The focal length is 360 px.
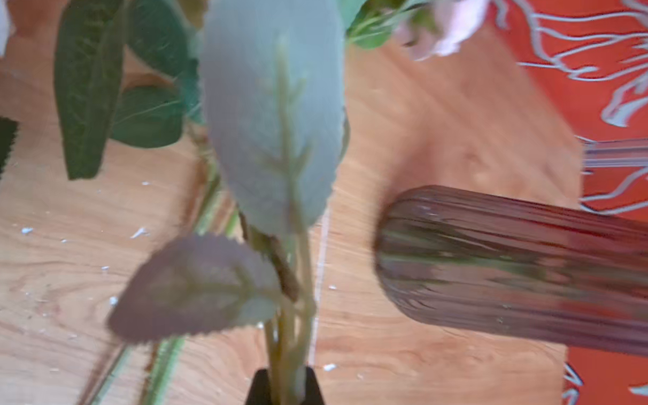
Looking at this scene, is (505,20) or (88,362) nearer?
(88,362)

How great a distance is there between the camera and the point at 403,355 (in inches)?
12.92

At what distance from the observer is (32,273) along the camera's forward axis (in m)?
0.141

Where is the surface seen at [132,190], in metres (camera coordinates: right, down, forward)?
(-0.095, -0.006, 0.167)

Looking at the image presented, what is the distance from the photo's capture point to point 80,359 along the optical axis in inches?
6.11

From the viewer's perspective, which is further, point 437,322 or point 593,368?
point 593,368

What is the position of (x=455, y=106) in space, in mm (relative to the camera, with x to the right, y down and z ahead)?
(131, -92, 379)

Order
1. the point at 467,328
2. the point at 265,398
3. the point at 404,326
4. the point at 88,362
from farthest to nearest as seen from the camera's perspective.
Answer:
the point at 404,326 → the point at 467,328 → the point at 88,362 → the point at 265,398

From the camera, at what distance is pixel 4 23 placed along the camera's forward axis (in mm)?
109

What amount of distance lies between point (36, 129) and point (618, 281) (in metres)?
0.281

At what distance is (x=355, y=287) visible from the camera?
0.283m

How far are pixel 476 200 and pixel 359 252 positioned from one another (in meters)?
0.088

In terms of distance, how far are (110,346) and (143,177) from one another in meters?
0.077

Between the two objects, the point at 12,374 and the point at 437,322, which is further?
the point at 437,322

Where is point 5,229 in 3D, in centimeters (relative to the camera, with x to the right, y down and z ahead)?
(-13.2, 1.1, 13.3)

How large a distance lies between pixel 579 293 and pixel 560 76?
0.435 metres

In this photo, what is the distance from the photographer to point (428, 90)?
0.344 meters

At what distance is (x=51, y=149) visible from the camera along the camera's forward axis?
0.469 ft

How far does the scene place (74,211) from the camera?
150 millimetres

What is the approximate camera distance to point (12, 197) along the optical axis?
13.4 centimetres

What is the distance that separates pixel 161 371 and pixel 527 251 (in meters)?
0.213

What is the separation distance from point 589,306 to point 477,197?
87 mm

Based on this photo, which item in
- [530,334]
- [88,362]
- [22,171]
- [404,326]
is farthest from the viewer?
[404,326]
